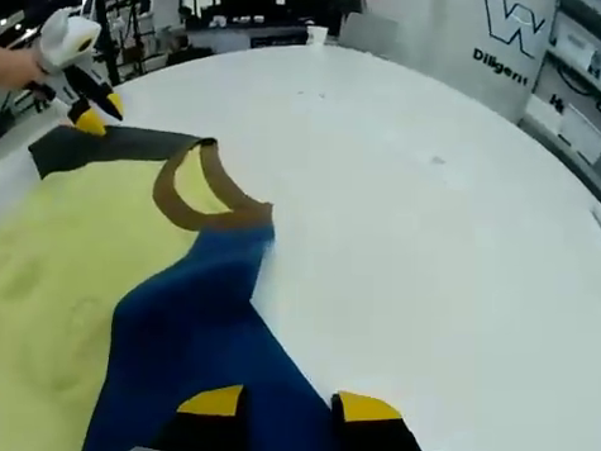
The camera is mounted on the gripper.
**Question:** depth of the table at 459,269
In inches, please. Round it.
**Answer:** It's about 7 inches away.

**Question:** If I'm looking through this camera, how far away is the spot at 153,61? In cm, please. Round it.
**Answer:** Its depth is about 306 centimeters.

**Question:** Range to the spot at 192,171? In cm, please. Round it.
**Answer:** 22 centimeters.

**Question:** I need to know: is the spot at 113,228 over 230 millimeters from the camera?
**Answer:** No

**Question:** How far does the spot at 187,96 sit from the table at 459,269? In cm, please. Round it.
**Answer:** Straight line: 44 centimeters.

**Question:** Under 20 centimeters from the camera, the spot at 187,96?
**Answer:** No

